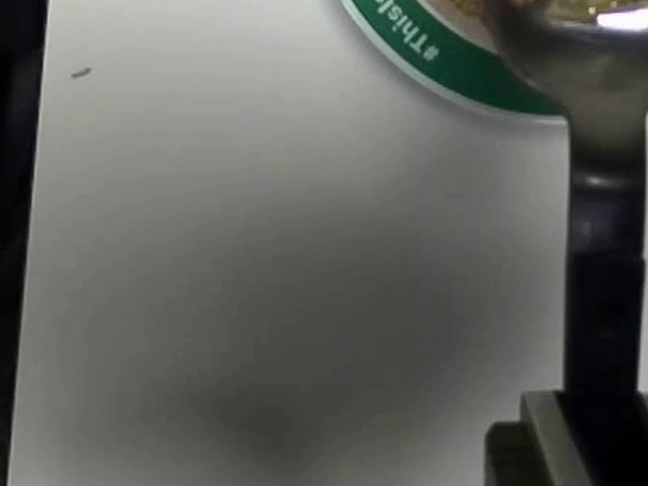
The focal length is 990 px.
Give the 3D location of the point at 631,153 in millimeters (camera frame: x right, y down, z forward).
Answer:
(48, -14, 154)

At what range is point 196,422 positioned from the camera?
421 millimetres

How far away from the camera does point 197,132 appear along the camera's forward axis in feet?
1.23

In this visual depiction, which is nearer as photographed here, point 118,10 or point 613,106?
point 613,106

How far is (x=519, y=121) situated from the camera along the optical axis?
370 mm

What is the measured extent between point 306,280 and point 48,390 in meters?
0.12

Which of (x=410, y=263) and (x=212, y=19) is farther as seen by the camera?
(x=410, y=263)

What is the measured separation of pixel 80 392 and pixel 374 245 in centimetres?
13.8

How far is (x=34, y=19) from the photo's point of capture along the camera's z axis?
3.365 feet

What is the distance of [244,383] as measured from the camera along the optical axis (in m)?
0.41

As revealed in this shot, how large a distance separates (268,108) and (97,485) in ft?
0.60

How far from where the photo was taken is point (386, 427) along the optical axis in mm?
419

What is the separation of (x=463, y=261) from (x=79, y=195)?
0.15 m

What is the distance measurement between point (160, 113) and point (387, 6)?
0.10m

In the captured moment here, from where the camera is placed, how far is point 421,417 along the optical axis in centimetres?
41.6

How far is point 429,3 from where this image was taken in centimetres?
31.0

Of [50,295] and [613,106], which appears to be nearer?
[613,106]

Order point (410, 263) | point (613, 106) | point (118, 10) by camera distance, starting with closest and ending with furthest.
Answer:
1. point (613, 106)
2. point (118, 10)
3. point (410, 263)

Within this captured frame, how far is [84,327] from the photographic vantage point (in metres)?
0.41

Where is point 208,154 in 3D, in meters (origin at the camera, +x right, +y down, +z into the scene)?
(-0.042, -0.032, 0.379)

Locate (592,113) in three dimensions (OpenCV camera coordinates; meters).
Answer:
(0.042, -0.020, 0.155)

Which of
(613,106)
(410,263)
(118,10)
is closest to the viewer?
(613,106)

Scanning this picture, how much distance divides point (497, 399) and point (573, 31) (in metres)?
0.28
